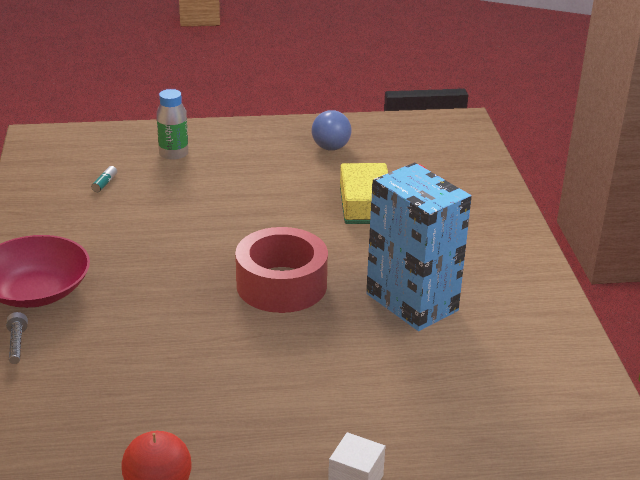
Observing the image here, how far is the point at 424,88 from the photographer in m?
3.794

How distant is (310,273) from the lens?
1.249 meters

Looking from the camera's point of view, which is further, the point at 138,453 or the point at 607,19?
the point at 607,19

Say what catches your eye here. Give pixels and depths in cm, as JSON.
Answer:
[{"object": "battery", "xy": [104, 179], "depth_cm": 148.4}, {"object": "ball", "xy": [331, 130], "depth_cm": 155.1}]

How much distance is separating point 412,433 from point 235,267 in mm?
346

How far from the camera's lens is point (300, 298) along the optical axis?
1.260 meters

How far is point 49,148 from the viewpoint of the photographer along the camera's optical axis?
1.577m

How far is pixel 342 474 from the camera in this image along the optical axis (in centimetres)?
101.9

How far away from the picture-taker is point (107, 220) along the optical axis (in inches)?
55.95

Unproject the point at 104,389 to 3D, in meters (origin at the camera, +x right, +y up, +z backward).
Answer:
(-0.226, -0.157, -1.149)

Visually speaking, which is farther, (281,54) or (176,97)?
(281,54)

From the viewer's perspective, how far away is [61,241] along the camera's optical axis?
132.3 centimetres

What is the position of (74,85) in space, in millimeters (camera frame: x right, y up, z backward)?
(-841, 529, -3757)

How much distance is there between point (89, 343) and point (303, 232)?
0.939 ft

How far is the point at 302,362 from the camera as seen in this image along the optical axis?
3.912ft

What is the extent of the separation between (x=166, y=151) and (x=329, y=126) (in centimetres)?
23.3

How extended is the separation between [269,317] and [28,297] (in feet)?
0.924

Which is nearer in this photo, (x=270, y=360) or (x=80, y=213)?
(x=270, y=360)
